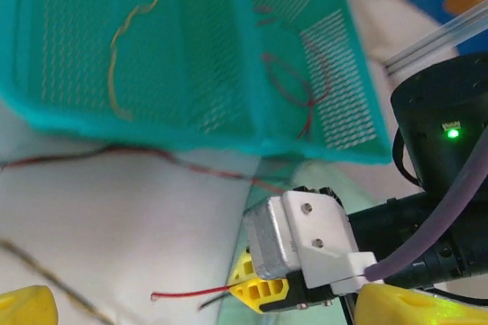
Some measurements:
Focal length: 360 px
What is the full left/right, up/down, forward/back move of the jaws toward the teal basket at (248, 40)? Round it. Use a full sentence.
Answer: For the jaws to reach the teal basket at (248, 40), they need to travel 5 centimetres right, 3 centimetres up and 38 centimetres forward.
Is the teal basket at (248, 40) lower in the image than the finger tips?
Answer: No.
